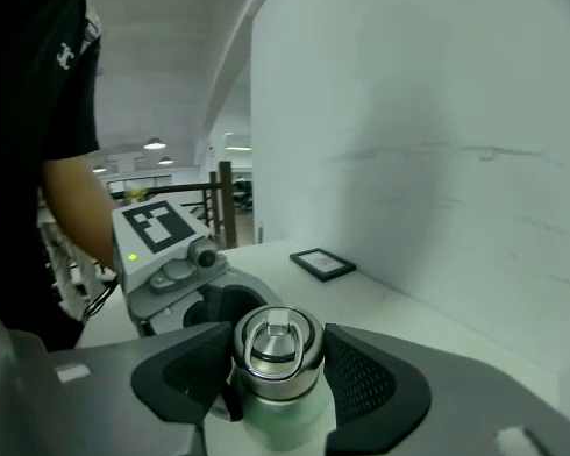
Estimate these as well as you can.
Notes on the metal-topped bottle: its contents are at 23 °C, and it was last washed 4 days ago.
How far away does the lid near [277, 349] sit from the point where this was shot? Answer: Along the camera's viewing axis, the lid near [277, 349] is 2.9 inches out.
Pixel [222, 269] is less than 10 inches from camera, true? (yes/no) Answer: yes
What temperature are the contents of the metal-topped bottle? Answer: The contents of the bottle are at 23 °C.
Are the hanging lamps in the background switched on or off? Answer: The hanging lamps appear to be switched on.
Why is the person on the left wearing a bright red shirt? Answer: The shirt the person on the left is wearing is actually black, not bright red.
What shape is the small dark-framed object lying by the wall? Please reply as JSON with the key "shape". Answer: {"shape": "rectangular"}
